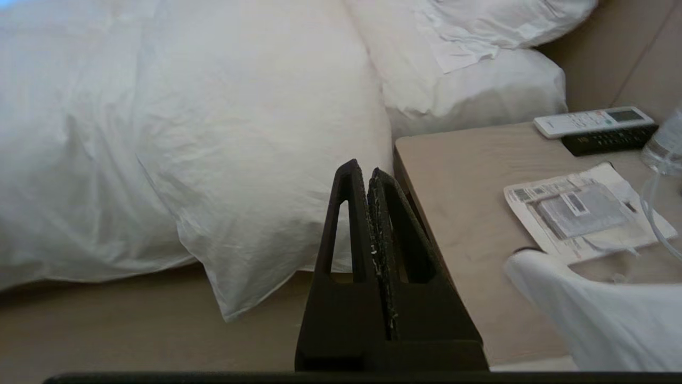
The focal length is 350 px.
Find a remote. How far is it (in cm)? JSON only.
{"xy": [557, 126], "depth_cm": 61.1}
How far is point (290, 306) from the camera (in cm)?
92.3
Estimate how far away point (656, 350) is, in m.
0.19
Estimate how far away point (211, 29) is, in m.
0.55
